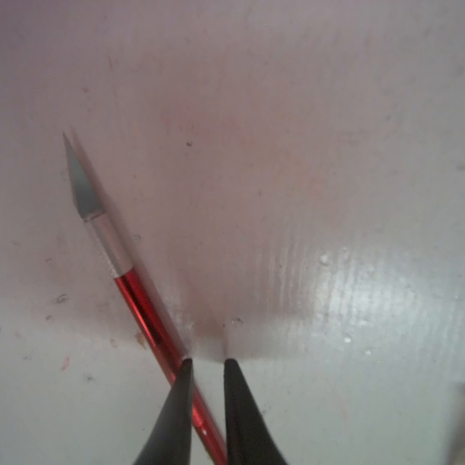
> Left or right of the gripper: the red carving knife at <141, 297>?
Left, that's it.
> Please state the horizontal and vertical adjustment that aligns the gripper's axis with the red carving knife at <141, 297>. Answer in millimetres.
The sideways and vertical offset from the gripper's axis to the red carving knife at <141, 297> is 25 millimetres to the left and 24 millimetres up.
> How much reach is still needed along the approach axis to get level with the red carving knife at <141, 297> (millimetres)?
The red carving knife at <141, 297> is 12 millimetres ahead.
